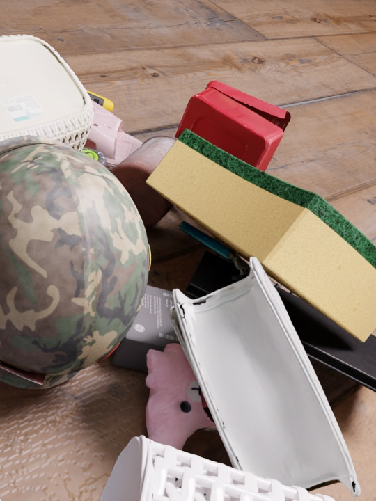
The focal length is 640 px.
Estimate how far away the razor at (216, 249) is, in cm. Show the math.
Edge pixels: (183, 220), (245, 275)
Physical size across the view ≈ 9.9 cm
Size in the image = sqrt((245 - 183)^2 + (275 - 220)^2) = 83 px
Depth = focal length * physical size / size in the image = 640 * 9.9 / 83 = 76.3 cm
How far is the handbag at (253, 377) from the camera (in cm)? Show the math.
Edge pixels: (254, 258), (356, 496)
Physical size across the view ≈ 22.2 cm
Size in the image = sqrt((356 - 254)^2 + (496 - 258)^2) = 259 px
Depth = focal length * physical size / size in the image = 640 * 22.2 / 259 = 54.9 cm
